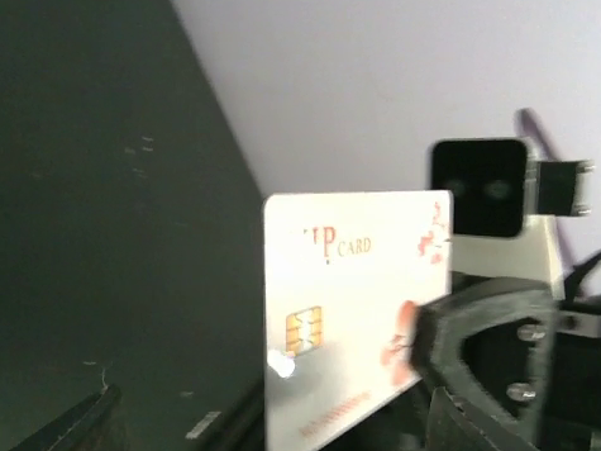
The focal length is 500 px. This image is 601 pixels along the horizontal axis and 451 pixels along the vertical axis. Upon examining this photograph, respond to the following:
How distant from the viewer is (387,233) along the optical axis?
0.126m

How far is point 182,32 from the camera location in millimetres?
714

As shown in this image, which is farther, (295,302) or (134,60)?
(134,60)

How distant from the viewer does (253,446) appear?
446 mm

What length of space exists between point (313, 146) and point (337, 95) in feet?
0.260

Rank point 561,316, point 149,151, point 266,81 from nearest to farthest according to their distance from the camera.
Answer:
1. point 561,316
2. point 149,151
3. point 266,81

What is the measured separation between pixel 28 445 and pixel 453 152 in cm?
19.4

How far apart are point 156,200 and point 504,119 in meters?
0.459

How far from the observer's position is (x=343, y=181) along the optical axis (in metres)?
0.740

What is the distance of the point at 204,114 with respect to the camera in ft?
2.160

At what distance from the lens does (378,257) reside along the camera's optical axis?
124 mm

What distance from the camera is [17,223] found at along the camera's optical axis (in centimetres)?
32.5

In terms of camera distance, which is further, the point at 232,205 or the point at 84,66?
the point at 232,205

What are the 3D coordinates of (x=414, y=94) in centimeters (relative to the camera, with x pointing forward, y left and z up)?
(69.5, -15.4, 17.8)

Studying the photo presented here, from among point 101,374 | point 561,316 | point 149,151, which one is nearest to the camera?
point 561,316

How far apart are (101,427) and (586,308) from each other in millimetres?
189

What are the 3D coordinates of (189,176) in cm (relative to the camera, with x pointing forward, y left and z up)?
(55.3, 12.4, 5.4)

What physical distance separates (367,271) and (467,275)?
104 mm

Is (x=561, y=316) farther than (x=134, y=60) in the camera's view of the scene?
No

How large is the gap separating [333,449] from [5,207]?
329mm

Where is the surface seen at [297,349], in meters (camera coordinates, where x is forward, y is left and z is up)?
(0.106, 0.001, -0.027)

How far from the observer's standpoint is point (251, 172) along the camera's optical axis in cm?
71.1

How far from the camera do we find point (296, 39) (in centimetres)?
73.3
